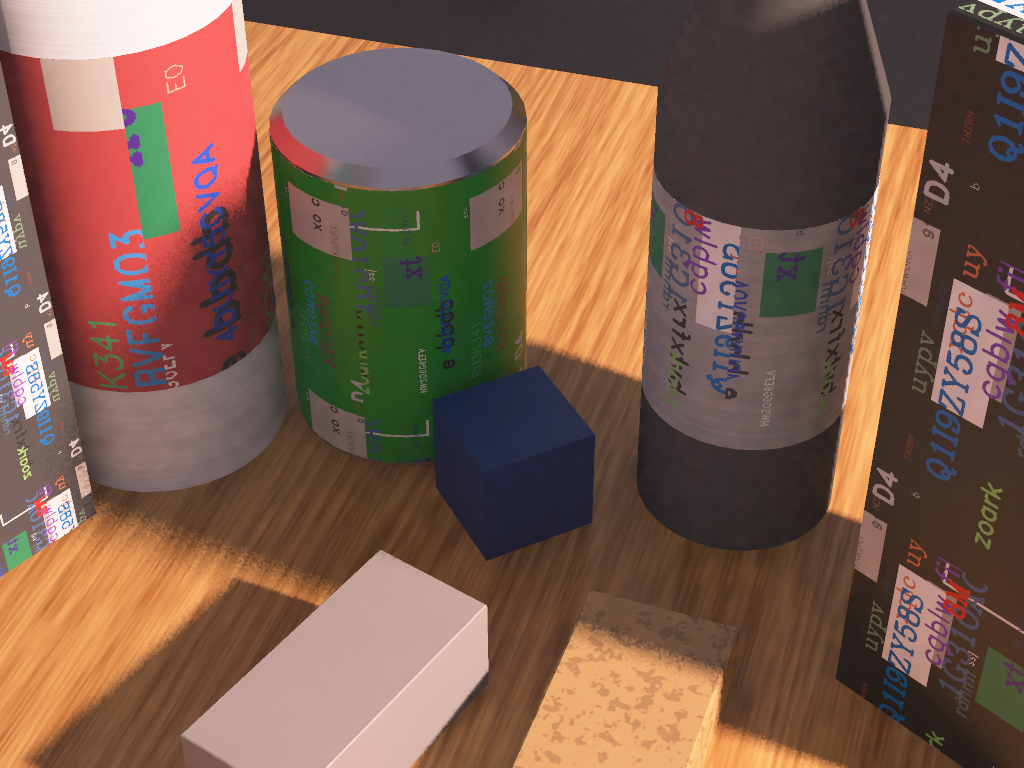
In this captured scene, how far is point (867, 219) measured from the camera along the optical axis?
0.469 m

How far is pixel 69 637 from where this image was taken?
0.503 metres

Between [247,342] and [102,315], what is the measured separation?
0.047m

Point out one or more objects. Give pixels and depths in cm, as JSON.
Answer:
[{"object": "cube", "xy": [513, 461], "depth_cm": 50.6}]

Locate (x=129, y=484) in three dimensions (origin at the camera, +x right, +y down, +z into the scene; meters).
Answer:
(-0.117, 0.031, 0.547)

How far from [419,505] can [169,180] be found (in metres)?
0.128

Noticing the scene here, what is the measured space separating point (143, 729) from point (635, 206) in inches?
11.26

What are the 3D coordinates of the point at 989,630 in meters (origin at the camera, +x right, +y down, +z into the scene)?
(0.116, 0.060, 0.434)

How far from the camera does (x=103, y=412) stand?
20.85 inches

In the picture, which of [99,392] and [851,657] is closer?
[851,657]

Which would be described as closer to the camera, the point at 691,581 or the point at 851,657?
the point at 851,657

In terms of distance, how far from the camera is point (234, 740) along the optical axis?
435 mm

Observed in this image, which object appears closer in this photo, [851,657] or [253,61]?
[851,657]

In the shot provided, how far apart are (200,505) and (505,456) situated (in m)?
0.101

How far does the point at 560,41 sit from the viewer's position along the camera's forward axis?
205.8cm

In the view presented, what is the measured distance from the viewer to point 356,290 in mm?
510

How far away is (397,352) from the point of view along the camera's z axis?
52.3cm

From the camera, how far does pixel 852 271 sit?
1.559 ft
